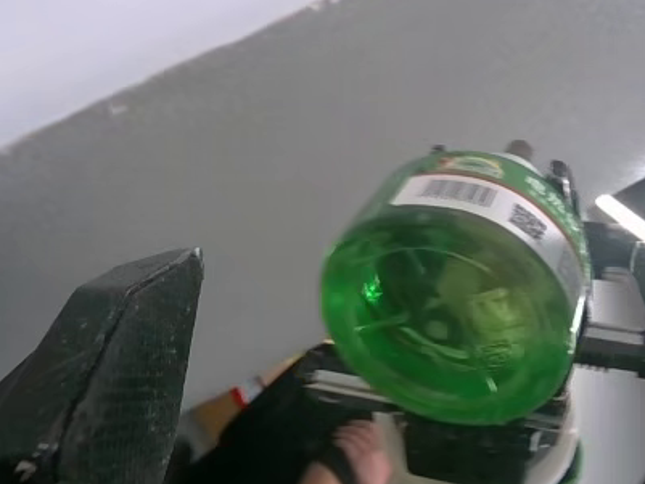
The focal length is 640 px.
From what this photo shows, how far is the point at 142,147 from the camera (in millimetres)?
715

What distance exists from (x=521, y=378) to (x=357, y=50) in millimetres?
627

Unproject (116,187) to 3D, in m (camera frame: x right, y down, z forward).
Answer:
(-0.230, -0.062, 0.725)

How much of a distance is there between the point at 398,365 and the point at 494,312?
24mm

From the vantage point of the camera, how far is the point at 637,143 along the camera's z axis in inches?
30.79

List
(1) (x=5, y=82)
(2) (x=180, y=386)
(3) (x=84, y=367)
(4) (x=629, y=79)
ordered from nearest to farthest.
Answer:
(3) (x=84, y=367) → (2) (x=180, y=386) → (1) (x=5, y=82) → (4) (x=629, y=79)

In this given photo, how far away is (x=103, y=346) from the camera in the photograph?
72 mm

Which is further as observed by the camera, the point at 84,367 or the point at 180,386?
the point at 180,386

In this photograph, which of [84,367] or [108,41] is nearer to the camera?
[84,367]

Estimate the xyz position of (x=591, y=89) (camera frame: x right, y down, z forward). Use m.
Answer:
(0.327, -0.187, 0.752)

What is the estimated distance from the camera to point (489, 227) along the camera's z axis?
4.33 inches

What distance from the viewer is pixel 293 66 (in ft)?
2.30

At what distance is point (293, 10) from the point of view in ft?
2.21

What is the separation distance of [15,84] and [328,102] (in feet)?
1.02

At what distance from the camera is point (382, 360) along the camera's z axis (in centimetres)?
13.1

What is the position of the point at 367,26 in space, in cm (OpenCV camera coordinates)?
(4.8, -23.9, 69.4)

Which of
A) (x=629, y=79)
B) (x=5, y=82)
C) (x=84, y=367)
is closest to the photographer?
(x=84, y=367)

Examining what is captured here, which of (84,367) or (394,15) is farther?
(394,15)

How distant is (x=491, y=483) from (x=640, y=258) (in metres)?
0.12

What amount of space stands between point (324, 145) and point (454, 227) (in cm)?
62.9

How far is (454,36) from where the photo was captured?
71.1cm

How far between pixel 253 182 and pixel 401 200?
63.1 cm

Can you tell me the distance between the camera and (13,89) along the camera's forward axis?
1.976 ft
